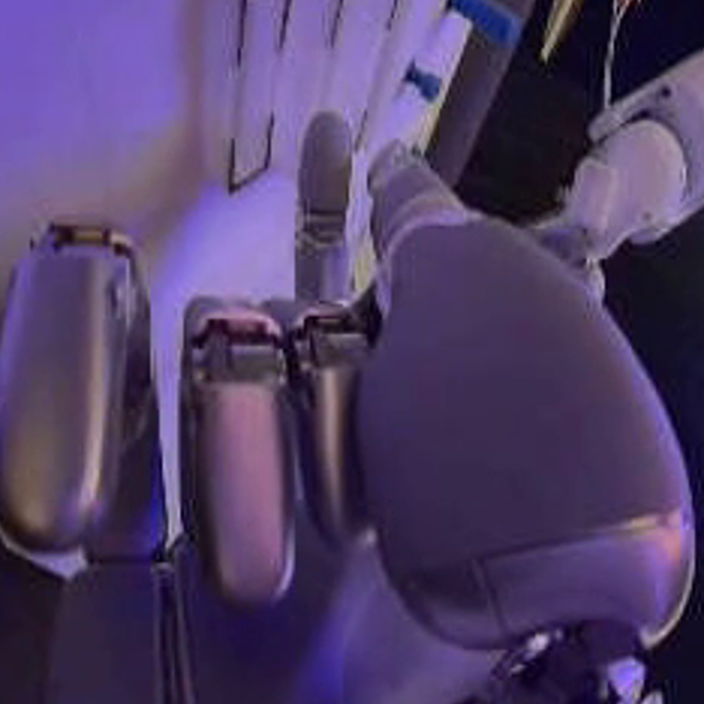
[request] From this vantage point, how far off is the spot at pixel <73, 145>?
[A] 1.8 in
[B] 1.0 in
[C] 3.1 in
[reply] [C]
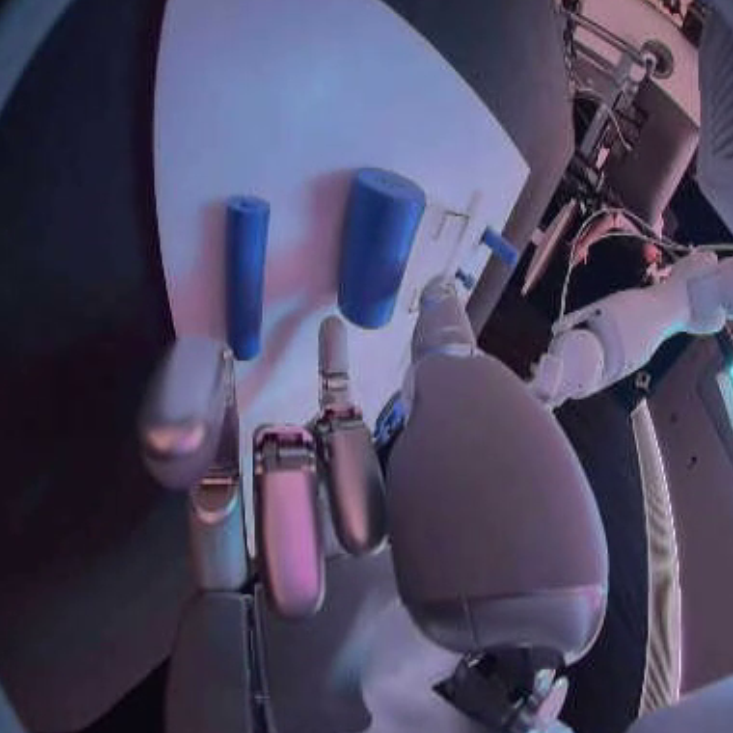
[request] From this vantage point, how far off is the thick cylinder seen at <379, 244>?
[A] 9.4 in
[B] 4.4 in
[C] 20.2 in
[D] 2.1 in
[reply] [B]
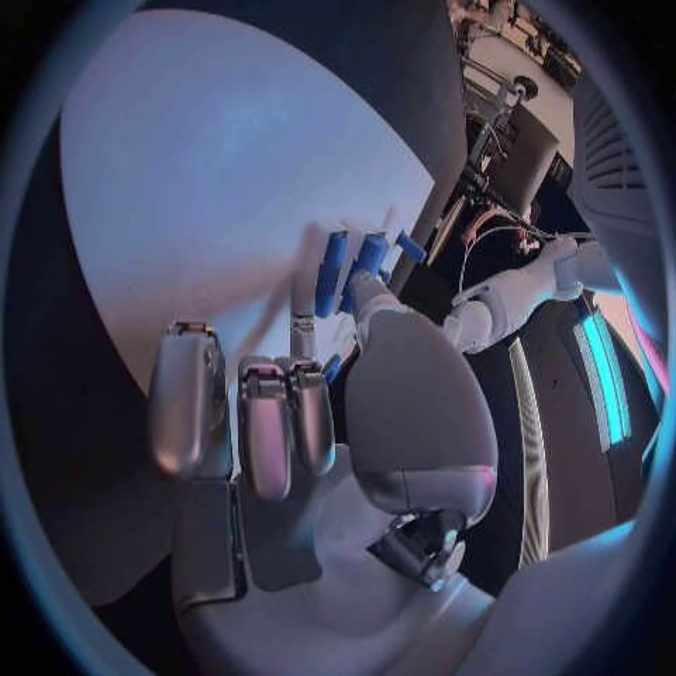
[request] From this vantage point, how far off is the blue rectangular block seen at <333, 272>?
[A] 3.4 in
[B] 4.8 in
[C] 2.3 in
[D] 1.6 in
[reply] [B]
